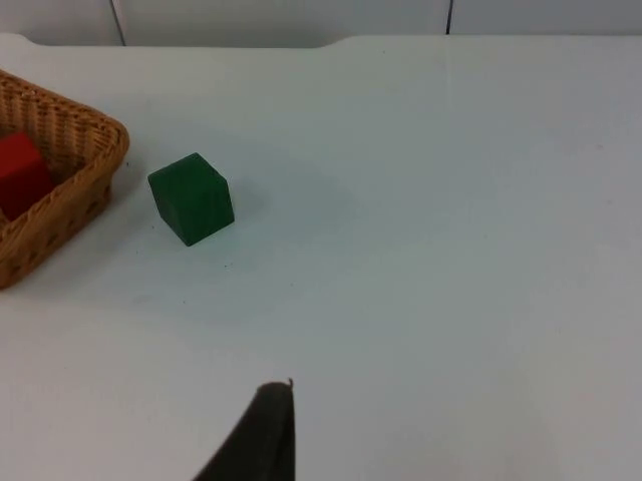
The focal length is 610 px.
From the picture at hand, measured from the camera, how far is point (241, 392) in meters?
0.435

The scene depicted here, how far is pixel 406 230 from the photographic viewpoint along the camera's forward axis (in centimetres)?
53.0

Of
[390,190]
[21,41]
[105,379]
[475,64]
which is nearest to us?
[105,379]

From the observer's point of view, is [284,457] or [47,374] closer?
[284,457]

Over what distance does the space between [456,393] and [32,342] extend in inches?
12.55

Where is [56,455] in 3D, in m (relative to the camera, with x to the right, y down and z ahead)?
(-0.175, 0.132, 0.411)

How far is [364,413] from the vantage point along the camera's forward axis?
1.383 ft

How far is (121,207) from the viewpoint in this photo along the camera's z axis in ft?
1.841

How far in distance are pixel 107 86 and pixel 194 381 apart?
0.399 meters

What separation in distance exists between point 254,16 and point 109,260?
0.370 metres

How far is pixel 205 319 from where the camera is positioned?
1.567 ft

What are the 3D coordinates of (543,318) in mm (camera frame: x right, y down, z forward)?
(169, 46, 467)

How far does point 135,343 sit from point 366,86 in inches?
14.83

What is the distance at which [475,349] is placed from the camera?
45.1 cm

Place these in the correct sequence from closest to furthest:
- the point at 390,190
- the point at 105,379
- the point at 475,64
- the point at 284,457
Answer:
the point at 284,457, the point at 105,379, the point at 390,190, the point at 475,64

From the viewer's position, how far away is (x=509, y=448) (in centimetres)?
40.2

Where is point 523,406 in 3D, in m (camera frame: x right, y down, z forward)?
(0.139, 0.102, 0.420)

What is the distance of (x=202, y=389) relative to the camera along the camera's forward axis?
438 mm

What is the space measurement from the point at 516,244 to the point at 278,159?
0.776ft

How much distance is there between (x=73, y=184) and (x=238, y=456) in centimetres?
45.0

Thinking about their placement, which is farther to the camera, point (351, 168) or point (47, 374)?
point (351, 168)

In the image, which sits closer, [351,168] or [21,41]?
[351,168]

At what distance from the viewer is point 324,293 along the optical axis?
490 mm
